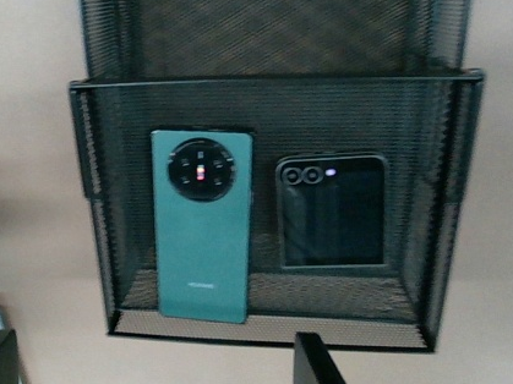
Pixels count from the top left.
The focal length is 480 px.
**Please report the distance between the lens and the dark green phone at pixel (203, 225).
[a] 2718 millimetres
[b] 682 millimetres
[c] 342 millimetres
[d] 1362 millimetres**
[c]

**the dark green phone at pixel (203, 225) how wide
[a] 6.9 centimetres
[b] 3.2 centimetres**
[a]

